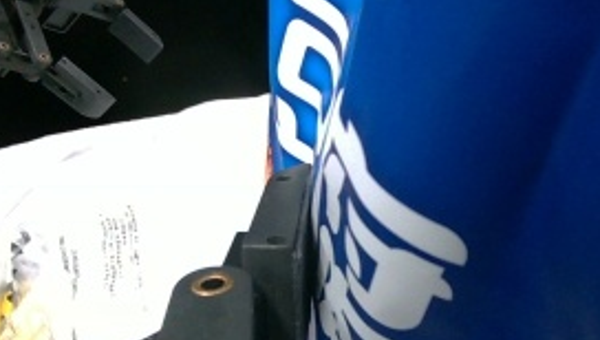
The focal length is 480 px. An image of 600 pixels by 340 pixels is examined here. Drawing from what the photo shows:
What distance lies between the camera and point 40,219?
0.371m

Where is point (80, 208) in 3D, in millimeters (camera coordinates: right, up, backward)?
(-174, -31, -403)

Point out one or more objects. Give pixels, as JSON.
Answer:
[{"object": "pouch", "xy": [563, 157]}]

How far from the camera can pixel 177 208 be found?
1.322 feet

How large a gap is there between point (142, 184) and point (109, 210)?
3.2cm

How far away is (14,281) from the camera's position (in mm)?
327

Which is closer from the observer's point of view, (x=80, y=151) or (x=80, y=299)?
(x=80, y=299)

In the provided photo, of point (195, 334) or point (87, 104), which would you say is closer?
point (195, 334)

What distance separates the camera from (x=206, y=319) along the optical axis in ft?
0.210

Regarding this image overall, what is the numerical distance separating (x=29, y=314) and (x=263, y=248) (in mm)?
276

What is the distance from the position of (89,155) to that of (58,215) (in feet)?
0.242

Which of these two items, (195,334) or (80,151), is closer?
(195,334)

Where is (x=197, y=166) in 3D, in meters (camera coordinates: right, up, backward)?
(-0.087, 0.003, -0.425)

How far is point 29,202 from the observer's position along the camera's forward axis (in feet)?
1.240

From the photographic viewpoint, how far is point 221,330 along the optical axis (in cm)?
6.2

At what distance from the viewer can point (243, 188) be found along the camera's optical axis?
0.414 metres

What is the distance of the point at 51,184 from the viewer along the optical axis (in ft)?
1.323

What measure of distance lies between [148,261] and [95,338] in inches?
2.58
